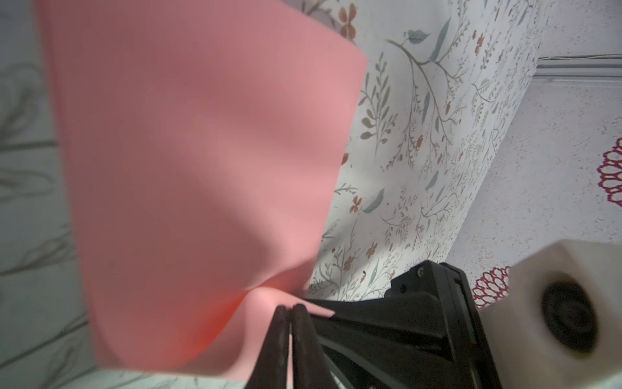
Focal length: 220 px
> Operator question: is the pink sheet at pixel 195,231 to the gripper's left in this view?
yep
